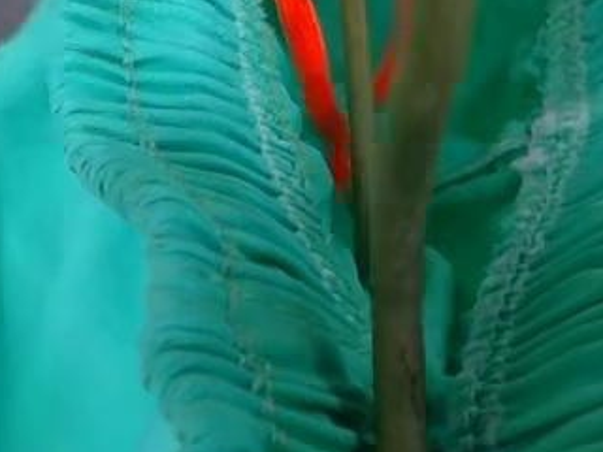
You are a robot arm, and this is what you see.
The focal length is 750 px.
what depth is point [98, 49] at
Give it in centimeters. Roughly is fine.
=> approximately 10 centimeters
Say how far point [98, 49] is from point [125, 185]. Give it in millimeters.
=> approximately 23 millimeters
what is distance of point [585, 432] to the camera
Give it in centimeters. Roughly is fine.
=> approximately 8 centimeters
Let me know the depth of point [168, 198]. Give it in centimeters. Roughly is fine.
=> approximately 9 centimeters
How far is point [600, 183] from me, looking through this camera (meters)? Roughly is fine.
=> approximately 0.09 meters
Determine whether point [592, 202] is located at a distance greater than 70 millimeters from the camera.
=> yes
